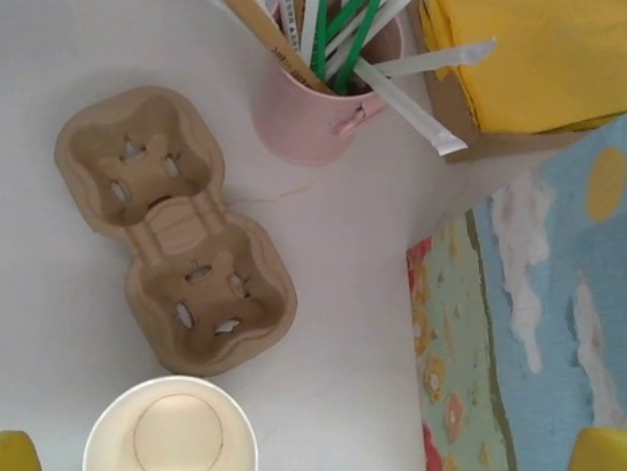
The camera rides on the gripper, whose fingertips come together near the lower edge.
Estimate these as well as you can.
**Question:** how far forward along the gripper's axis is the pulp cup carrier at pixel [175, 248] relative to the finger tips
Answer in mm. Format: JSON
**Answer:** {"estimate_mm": 265}

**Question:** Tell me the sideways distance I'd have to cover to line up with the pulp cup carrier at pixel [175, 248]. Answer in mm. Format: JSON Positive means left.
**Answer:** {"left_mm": 86}

